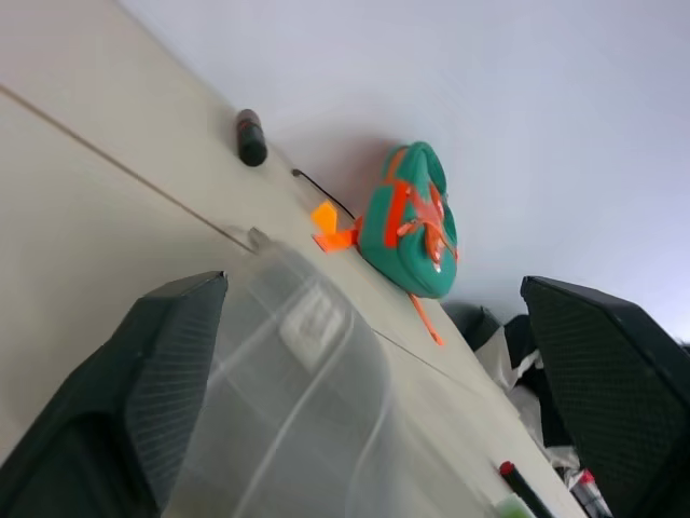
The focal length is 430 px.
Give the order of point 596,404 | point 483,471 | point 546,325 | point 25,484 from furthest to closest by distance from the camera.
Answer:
point 483,471
point 546,325
point 596,404
point 25,484

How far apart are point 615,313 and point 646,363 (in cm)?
1.1

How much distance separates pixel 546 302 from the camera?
0.093 m

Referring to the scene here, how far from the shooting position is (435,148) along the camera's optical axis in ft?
2.544

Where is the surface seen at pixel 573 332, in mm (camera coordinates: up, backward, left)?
(-13, -81, -46)

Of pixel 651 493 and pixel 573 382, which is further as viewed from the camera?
pixel 573 382

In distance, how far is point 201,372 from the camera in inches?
3.25

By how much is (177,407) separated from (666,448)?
74 mm

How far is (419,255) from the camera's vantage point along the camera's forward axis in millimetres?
616

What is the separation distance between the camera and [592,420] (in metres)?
0.075

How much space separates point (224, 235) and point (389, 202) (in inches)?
14.00

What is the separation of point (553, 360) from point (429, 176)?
0.694 meters

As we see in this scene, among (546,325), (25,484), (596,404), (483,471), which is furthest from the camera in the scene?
(483,471)

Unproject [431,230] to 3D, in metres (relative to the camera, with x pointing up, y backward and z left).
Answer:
(0.049, -0.626, -0.138)

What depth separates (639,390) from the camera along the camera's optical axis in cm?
6.2

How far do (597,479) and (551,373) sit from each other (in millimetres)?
23

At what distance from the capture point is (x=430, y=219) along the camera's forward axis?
636 mm

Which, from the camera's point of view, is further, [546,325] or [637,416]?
[546,325]

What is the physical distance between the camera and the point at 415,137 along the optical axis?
75.4cm

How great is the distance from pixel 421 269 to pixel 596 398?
559mm

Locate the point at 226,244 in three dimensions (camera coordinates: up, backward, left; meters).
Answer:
(0.014, -0.297, 0.077)

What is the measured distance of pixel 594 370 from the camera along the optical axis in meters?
0.074

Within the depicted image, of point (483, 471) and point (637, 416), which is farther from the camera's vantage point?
point (483, 471)
